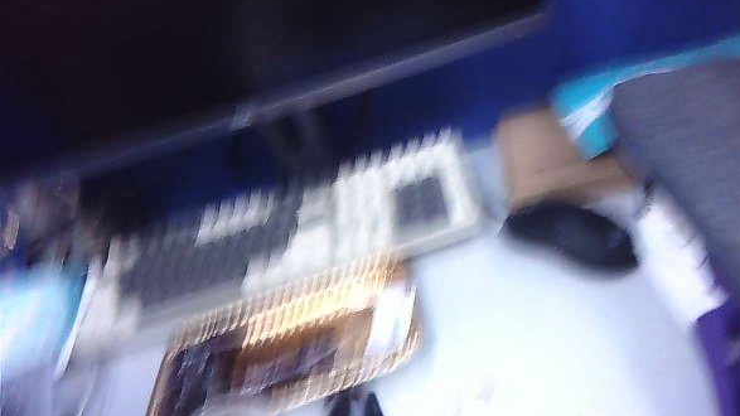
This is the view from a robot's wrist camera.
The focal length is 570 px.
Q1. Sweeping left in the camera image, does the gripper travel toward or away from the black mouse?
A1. away from

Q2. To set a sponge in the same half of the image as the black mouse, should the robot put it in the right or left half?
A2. right

